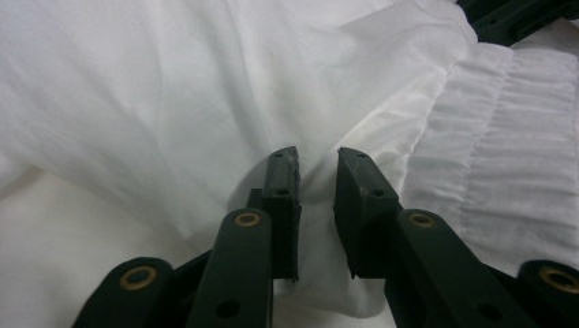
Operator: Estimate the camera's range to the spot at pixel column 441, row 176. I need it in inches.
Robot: 5.0 inches.
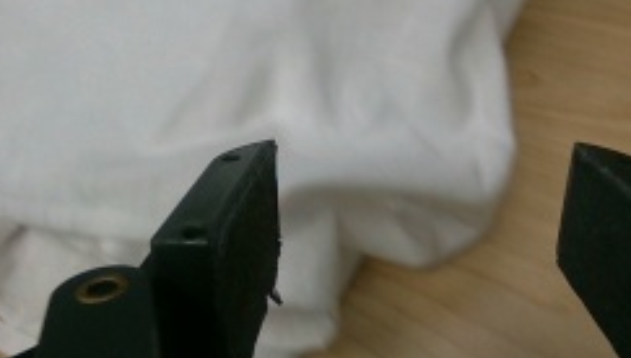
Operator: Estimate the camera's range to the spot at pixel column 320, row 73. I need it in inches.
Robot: 7.0 inches.
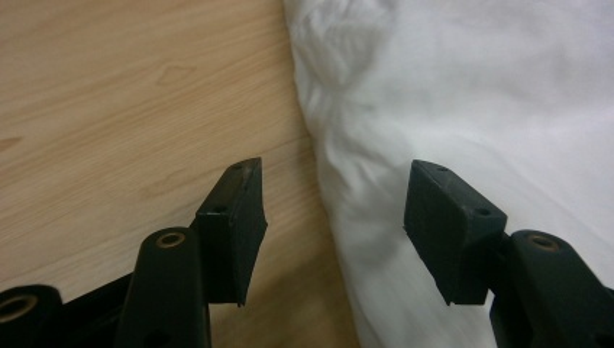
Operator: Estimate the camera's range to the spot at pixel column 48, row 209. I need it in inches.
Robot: 5.0 inches.
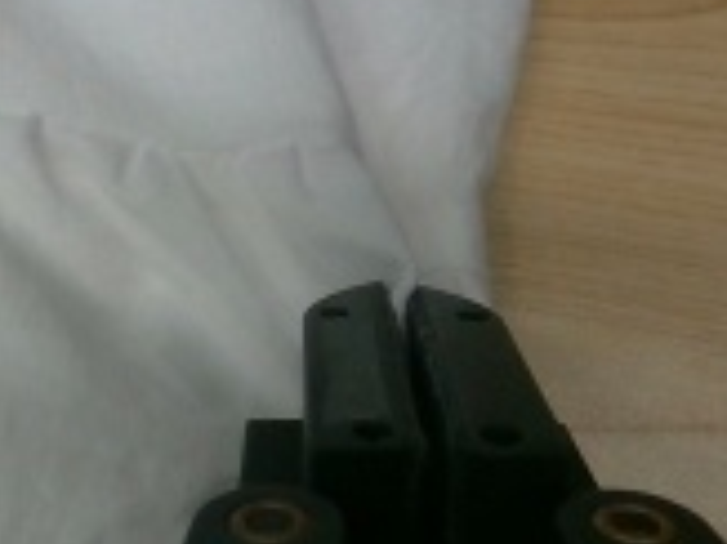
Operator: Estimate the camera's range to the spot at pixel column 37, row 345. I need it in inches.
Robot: 4.7 inches.
